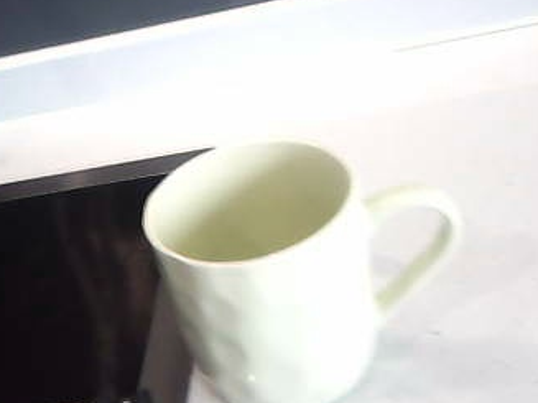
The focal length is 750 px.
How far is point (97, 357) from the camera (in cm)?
58.5
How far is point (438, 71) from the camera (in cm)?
54.7
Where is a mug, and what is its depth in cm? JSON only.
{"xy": [260, 231], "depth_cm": 35.5}
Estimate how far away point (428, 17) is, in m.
0.57
